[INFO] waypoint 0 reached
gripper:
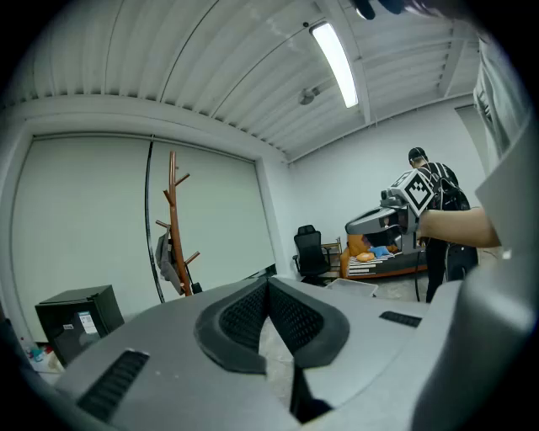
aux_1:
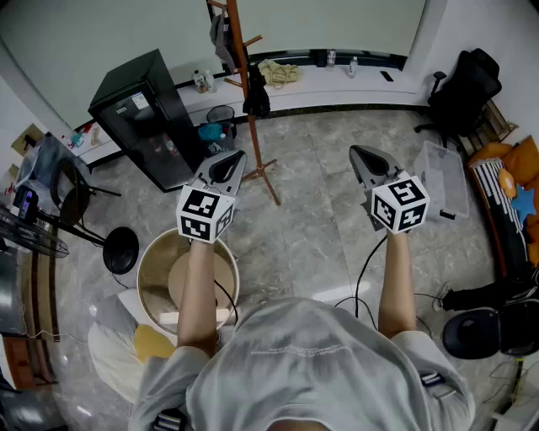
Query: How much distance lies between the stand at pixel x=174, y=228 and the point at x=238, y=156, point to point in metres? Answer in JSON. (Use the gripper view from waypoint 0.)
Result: {"result_m": 1.91}
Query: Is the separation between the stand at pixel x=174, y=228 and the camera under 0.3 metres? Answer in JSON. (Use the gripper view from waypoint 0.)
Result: {"result": false}
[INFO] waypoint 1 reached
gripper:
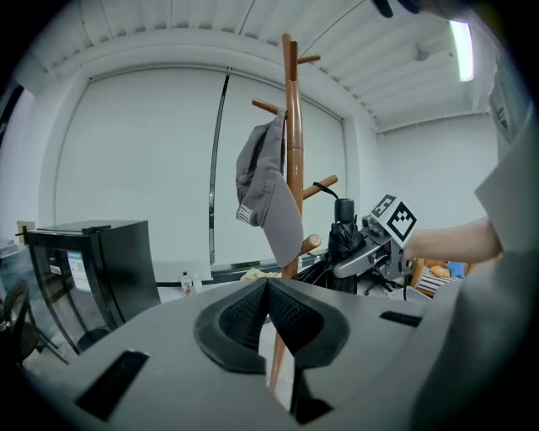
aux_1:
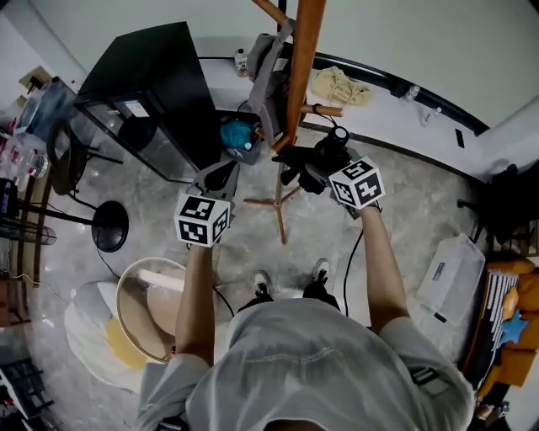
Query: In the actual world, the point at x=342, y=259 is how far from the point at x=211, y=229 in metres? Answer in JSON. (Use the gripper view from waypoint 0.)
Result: {"result_m": 1.91}
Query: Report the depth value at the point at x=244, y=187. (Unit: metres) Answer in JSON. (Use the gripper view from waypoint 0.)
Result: {"result_m": 2.01}
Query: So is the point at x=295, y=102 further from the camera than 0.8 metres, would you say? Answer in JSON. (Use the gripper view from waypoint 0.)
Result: {"result": true}
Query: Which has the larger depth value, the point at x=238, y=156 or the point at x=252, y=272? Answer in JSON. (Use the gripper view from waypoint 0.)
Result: {"result": "point at x=238, y=156"}
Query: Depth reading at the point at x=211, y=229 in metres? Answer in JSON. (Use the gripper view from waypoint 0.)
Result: {"result_m": 1.45}
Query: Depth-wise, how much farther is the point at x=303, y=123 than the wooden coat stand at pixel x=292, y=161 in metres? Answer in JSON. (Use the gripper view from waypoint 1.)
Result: {"result_m": 1.04}
